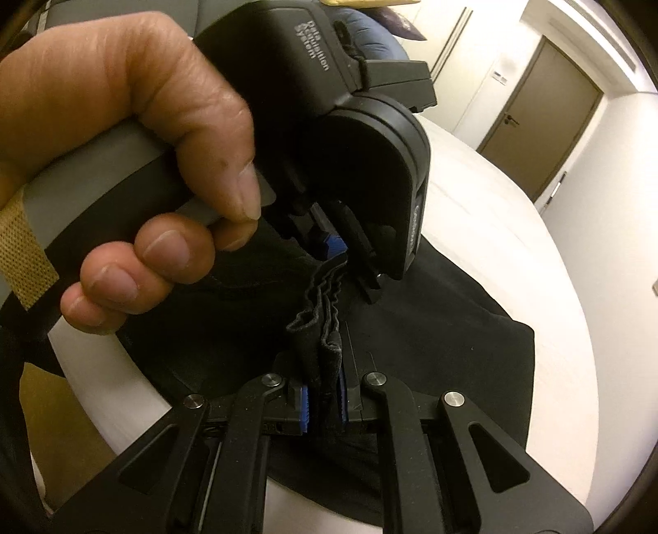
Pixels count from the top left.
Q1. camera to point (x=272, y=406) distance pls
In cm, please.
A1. Around 7.2cm.

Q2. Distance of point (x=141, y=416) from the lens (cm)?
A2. The camera is 9.8cm from point (x=141, y=416).

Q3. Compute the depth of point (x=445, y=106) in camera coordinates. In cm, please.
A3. Close to 204.0cm.

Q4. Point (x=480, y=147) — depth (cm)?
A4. Maybe 228.7cm.

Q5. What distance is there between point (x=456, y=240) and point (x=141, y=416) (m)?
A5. The distance is about 0.458m.

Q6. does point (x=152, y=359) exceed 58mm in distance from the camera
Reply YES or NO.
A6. YES

